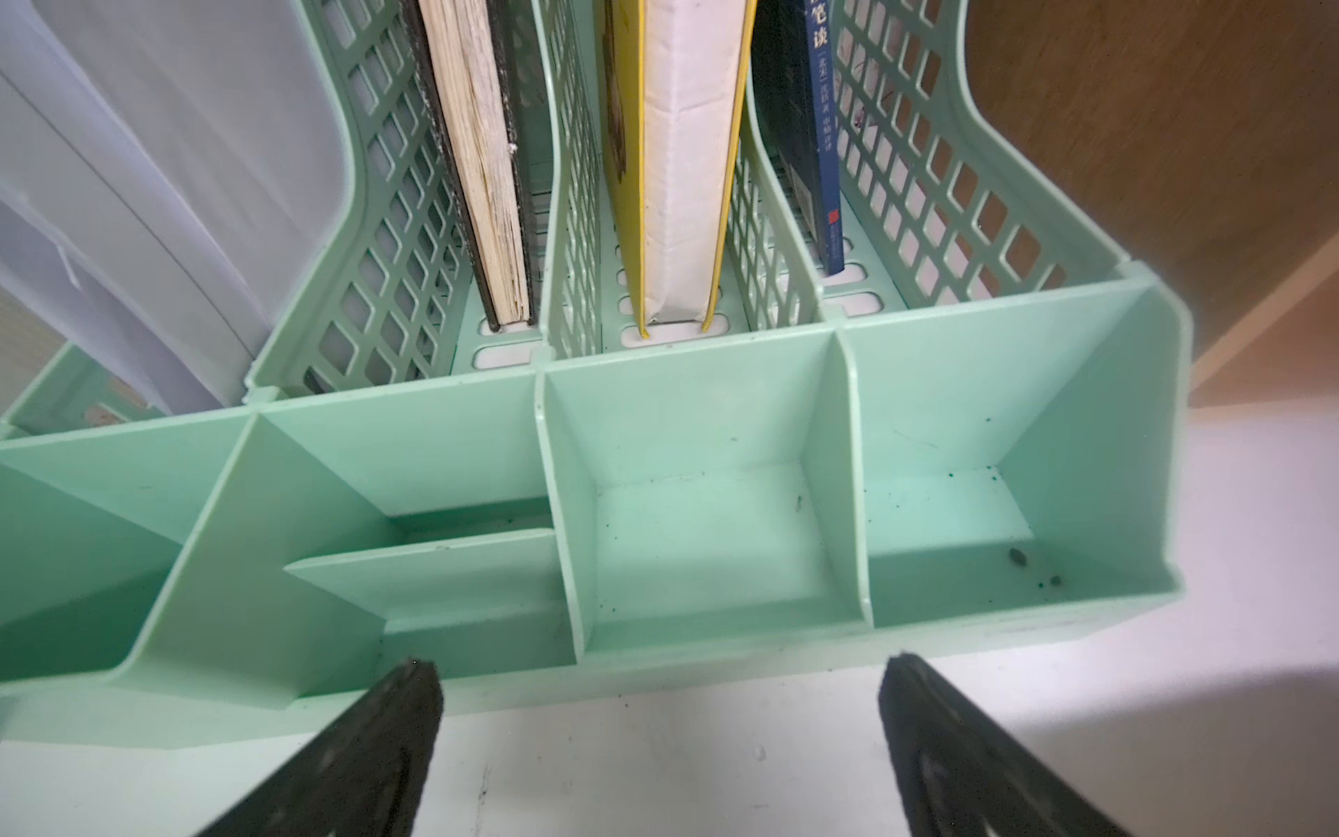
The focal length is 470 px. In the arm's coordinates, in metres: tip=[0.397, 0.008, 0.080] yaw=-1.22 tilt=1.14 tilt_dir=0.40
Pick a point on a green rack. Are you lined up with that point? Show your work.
Green rack: pixel (941, 404)
Spot straight below the gripper: (686, 726)
Error right in the picture ≈ 0.091 m
Error up in the picture ≈ 0.079 m
Picture right, in the arm's axes = (cos(yaw), sin(yaw)) = (cos(-1.22), sin(-1.22)) = (0.344, -0.939)
Picture up, in the arm's axes = (-sin(yaw), cos(yaw)) = (0.939, 0.344)
Move = error right × picture right + error up × picture up = 0.091 × (0.344, -0.939) + 0.079 × (0.939, 0.344) = (0.105, -0.058) m
Goal = tip + move = (0.397, 0.008) + (0.105, -0.058) = (0.502, -0.050) m
Length of the move = √(0.105² + (-0.058)²) = 0.120 m
Lined up (within 0.02 m)? 0.120 ≥ 0.02, so no
